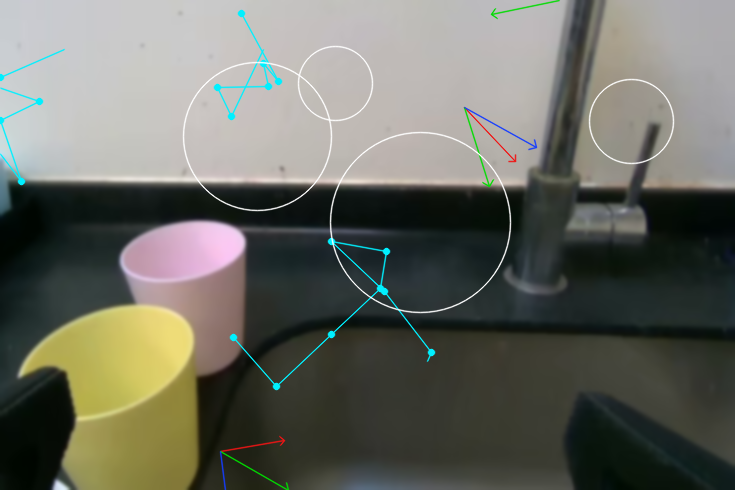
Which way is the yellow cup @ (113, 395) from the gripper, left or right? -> left
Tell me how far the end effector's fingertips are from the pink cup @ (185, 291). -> roughly 0.212 m
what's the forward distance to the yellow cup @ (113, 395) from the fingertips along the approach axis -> roughly 0.124 m
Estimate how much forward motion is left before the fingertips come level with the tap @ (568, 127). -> roughly 0.279 m
